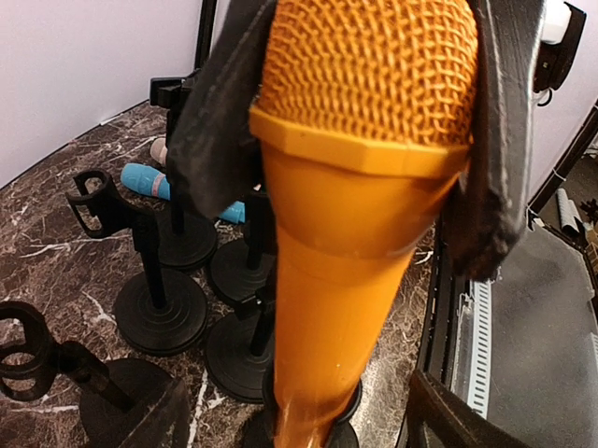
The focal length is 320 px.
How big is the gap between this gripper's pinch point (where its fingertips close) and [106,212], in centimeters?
19.4

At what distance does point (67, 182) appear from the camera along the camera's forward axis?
449mm

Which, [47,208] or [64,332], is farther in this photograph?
[47,208]

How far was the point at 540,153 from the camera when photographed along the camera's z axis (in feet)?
2.01

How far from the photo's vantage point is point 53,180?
442mm

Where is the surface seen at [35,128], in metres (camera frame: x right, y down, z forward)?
(-0.479, -0.182, 0.447)

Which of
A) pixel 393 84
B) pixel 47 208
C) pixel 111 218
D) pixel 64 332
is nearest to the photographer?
pixel 393 84

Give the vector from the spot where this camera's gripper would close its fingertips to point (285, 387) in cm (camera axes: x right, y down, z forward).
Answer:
(-0.4, 0.3, 1.1)

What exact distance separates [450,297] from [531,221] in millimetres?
463

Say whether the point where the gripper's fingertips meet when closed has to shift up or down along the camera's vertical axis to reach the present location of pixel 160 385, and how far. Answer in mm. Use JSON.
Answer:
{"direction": "down", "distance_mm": 106}

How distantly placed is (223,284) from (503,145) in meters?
0.36

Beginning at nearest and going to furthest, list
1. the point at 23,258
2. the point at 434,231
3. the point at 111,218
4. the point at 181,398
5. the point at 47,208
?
the point at 181,398 → the point at 111,218 → the point at 23,258 → the point at 47,208 → the point at 434,231

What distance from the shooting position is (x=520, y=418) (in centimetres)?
31.9

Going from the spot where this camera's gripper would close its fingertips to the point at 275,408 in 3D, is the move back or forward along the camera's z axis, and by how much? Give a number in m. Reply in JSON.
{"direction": "forward", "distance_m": 0.025}

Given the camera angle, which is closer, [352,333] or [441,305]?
[352,333]

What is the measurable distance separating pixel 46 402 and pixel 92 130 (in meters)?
0.53

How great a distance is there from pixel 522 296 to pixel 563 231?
2723 millimetres

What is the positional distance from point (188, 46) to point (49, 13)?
0.45m

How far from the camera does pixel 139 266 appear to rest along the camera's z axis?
382 millimetres

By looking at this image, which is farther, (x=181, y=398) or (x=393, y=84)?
(x=181, y=398)

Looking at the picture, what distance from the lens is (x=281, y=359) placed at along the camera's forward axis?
0.10 m

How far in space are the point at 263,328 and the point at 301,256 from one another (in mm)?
230

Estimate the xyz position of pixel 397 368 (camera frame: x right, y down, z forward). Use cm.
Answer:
(13.3, 17.8, 35.9)

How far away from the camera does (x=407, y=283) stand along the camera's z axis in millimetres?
462

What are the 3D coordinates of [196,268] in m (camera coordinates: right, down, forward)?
(-0.121, 0.055, 0.397)

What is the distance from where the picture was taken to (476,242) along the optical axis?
42mm

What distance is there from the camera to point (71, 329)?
29.6 centimetres
